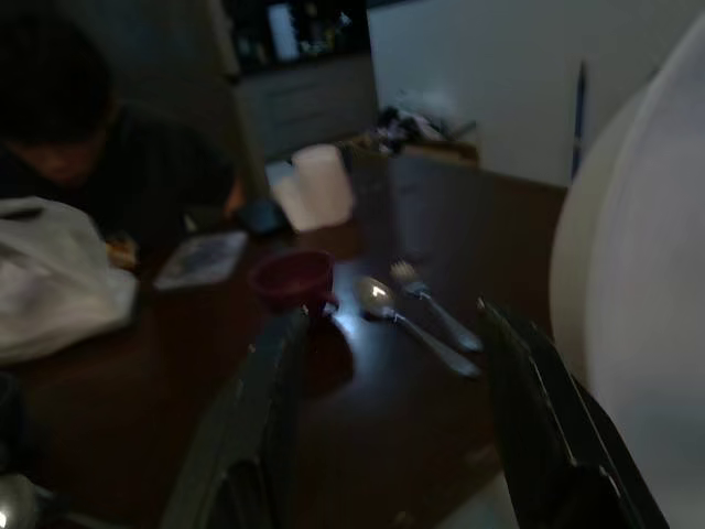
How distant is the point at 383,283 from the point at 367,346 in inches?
4.59

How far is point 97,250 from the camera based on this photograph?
57.5cm

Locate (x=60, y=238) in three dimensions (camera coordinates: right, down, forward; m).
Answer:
(-0.362, -0.031, 0.550)

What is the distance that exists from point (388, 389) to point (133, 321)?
368mm

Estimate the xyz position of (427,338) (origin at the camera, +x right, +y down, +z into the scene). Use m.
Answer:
(0.070, 0.072, 0.434)

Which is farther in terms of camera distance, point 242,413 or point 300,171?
point 300,171

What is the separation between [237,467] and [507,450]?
0.054 m

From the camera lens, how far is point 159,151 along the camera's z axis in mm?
865

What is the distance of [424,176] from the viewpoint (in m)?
0.867

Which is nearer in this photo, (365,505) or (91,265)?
(365,505)

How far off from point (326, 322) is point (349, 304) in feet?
0.123

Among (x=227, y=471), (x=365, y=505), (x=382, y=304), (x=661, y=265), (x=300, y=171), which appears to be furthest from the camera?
(x=300, y=171)

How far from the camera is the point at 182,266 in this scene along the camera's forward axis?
0.705m

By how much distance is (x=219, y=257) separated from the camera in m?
0.709

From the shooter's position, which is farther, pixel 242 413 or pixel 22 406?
pixel 22 406

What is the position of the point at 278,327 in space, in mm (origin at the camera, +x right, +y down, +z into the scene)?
(-17, 14, 97)

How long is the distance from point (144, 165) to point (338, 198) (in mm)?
394

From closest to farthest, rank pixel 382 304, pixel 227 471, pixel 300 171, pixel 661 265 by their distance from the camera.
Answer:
pixel 227 471 < pixel 661 265 < pixel 382 304 < pixel 300 171

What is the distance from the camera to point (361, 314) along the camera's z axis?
49.7 centimetres

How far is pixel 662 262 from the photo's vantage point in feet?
0.497

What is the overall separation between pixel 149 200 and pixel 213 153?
0.186 m

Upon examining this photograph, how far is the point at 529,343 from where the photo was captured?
8.2 centimetres

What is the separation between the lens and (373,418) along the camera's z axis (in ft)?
1.190
